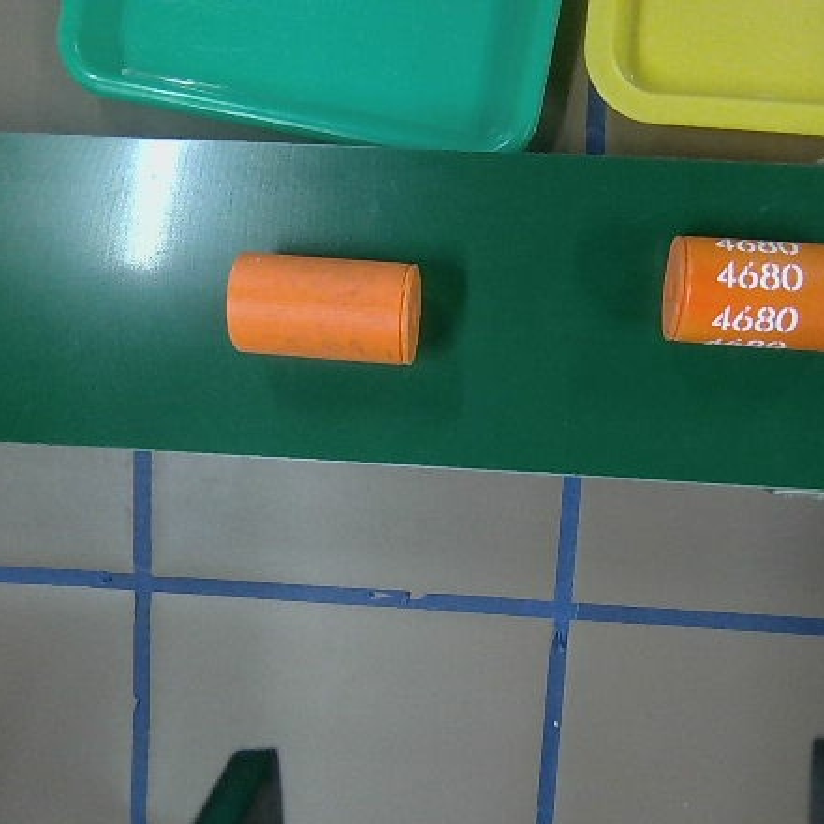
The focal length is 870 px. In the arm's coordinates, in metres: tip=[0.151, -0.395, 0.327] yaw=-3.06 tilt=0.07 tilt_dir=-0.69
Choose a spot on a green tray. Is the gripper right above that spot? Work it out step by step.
Green tray: at (57, 266)
Spot straight below the gripper: (530, 515)
Error right in the picture ≈ -0.224 m
Error up in the picture ≈ 0.136 m
Picture right, in the arm's axes = (cos(yaw), sin(yaw)) = (cos(-3.06), sin(-3.06)) = (-0.997, -0.082)
Picture up, in the arm's axes = (-sin(yaw), cos(yaw)) = (0.082, -0.997)
Move = error right · picture right + error up · picture up = -0.224 · (-0.997, -0.082) + 0.136 · (0.082, -0.997) = (0.234, -0.117) m
Target = tip + move = (0.151, -0.395) + (0.234, -0.117) = (0.385, -0.512) m
Length of the move = √(0.234² + (-0.117)²) = 0.262 m
Lined up (within 0.02 m)? 0.262 ≥ 0.02, so no
